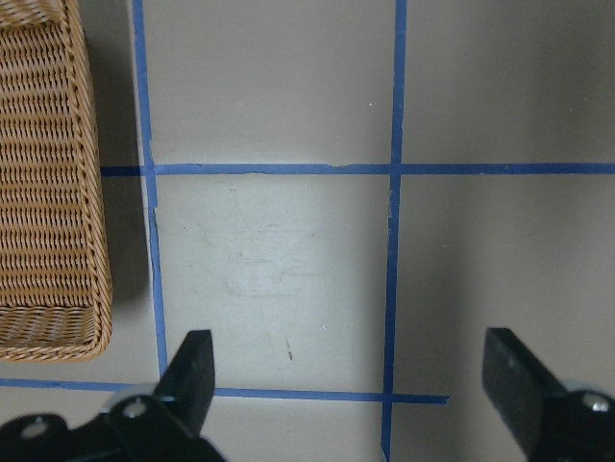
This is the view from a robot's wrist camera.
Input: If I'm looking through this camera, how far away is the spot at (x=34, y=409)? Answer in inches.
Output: 19.8 inches
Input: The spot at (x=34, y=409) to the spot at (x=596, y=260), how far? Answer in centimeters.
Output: 61.4 centimeters
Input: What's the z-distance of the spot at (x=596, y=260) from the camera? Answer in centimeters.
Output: 42.8 centimeters
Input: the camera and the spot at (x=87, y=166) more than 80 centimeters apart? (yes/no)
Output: no
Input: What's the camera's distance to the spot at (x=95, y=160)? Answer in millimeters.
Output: 396 millimeters
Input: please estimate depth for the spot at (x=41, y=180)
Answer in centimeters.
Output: 43.1 centimeters
